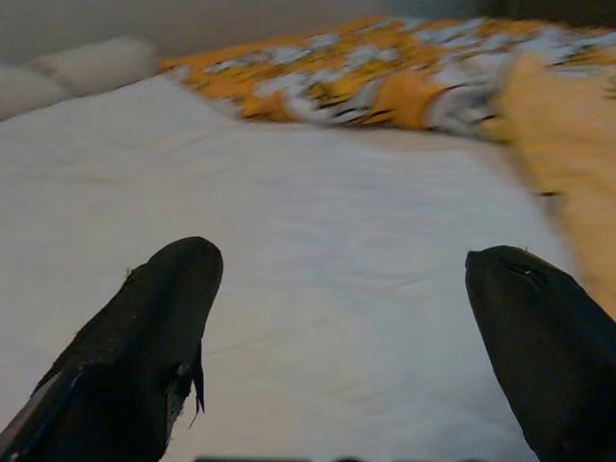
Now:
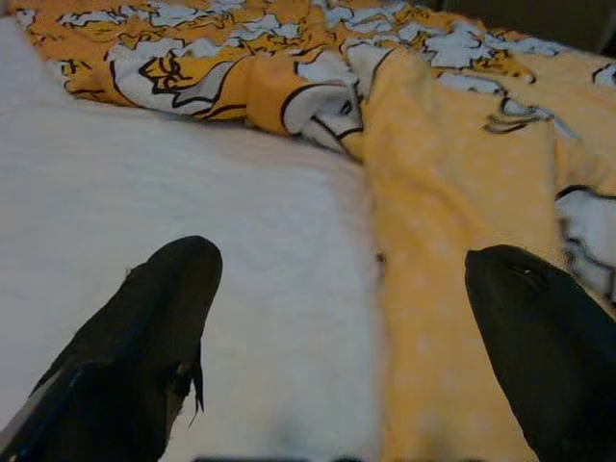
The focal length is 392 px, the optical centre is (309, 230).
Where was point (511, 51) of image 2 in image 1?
[592, 46]
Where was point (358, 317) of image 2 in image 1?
[528, 233]
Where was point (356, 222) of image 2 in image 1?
[503, 180]
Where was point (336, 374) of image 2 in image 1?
hidden
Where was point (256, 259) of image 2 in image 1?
[439, 207]
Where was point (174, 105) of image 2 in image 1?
[333, 116]
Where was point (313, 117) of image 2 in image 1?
[446, 113]
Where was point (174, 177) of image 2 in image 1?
[353, 164]
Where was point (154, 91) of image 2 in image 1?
[316, 108]
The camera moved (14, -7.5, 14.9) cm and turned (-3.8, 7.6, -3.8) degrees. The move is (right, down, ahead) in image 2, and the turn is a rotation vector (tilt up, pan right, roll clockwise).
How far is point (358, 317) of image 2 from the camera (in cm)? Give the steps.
In image 1: (528, 233)
Lens distortion: small
Corrected for the turn = (528, 233) rotated by (3.8, -7.6, 3.8) degrees = (464, 220)
Parallax in x = 464 - 358 = 106 px
Pixels from centre = 464 - 309 = 155 px
Depth = (focal length * move right - pixels from centre * move ahead) / parallax = (392 * 14 - 155 * 14.9) / 106 = (5488 - 2309.5) / 106 = 3178.5 / 106 = 30.0 cm
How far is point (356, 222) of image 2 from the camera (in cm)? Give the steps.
In image 1: (503, 180)
Lens distortion: small
Corrected for the turn = (503, 180) rotated by (3.8, -7.6, 3.8) degrees = (447, 168)
Parallax in x = 447 - 356 = 91 px
Pixels from centre = 447 - 309 = 138 px
Depth = (focal length * move right - pixels from centre * move ahead) / parallax = (392 * 14 - 138 * 14.9) / 91 = (5488 - 2056.2) / 91 = 3431.8 / 91 = 37.7 cm
